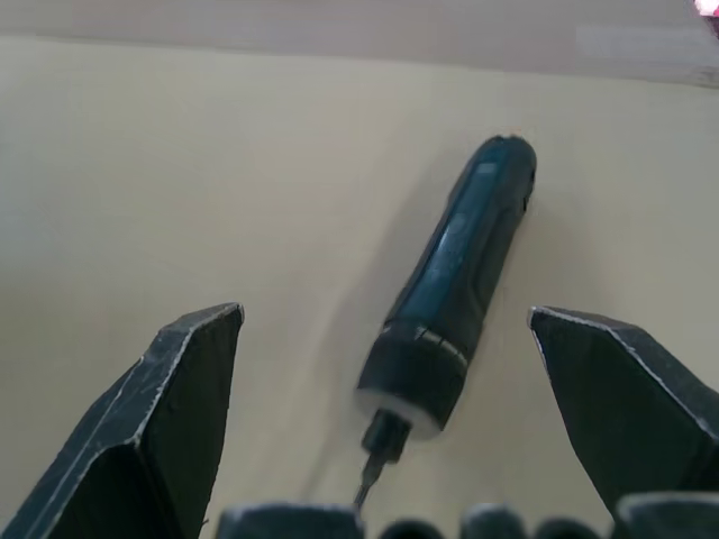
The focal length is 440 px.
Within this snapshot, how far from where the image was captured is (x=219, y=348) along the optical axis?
0.086 meters

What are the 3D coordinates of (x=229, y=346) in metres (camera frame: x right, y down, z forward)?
(-0.028, 0.017, 0.094)

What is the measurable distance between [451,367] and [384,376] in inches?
0.95

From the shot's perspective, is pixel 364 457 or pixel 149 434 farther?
pixel 364 457

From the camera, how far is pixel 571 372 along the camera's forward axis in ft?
0.282

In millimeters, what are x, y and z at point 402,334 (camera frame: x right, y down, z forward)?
(15, 25, 164)

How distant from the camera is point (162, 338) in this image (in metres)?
0.073

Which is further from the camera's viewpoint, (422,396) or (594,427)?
(422,396)

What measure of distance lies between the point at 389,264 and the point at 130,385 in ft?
0.569

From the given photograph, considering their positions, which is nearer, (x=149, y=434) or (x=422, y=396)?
(x=149, y=434)

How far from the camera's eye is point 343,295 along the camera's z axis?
0.718 feet

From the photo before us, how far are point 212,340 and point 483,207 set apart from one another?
152mm

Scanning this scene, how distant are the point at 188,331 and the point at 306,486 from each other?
0.118 meters

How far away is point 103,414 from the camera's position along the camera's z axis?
60mm

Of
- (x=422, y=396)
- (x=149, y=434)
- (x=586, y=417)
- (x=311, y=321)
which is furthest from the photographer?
(x=311, y=321)

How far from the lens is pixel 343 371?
7.68 inches

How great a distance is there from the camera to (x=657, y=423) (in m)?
0.064

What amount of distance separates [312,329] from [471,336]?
7.5 centimetres

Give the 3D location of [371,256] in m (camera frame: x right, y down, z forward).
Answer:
(0.005, -0.005, 0.233)

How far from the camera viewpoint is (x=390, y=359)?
0.160m

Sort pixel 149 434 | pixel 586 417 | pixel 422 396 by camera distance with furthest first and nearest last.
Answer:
pixel 422 396 > pixel 586 417 > pixel 149 434

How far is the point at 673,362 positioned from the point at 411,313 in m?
0.106

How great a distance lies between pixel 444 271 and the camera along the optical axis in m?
0.181
